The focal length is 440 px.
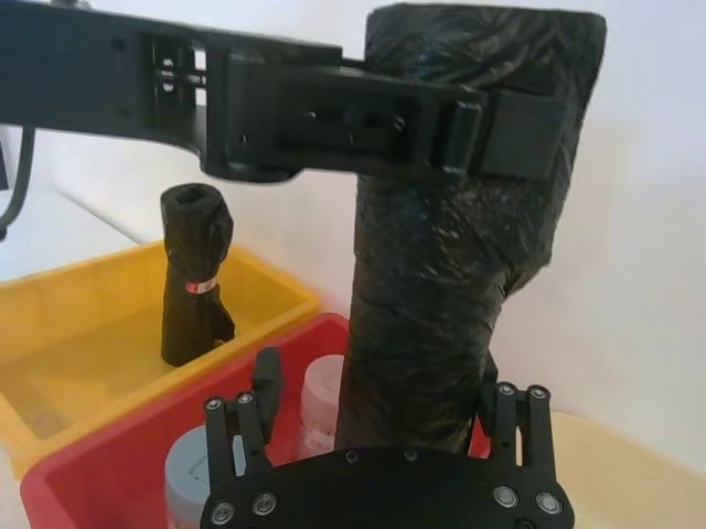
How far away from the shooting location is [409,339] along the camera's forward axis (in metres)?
0.118

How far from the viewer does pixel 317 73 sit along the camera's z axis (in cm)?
8.5

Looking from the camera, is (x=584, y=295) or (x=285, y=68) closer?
(x=285, y=68)

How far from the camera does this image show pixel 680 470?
11.02 inches

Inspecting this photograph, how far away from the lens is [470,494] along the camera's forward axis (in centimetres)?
9.0

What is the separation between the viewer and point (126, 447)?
0.244 meters

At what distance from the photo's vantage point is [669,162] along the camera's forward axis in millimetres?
242

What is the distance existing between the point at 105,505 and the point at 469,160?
0.279m

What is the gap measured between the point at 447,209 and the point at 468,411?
7.1 cm

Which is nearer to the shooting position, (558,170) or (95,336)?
(558,170)

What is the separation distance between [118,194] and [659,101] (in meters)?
0.580

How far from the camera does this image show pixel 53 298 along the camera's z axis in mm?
357

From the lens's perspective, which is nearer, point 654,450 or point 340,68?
point 340,68

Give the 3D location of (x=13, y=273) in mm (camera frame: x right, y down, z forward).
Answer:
(-360, 10, 453)

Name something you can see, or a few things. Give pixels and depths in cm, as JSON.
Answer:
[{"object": "garbage bag", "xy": [442, 255], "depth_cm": 10.4}]

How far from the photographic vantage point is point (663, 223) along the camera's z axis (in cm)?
25.3

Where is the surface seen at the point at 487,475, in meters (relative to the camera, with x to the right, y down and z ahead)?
(0.029, 0.046, 0.094)

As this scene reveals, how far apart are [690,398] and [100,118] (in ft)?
1.132
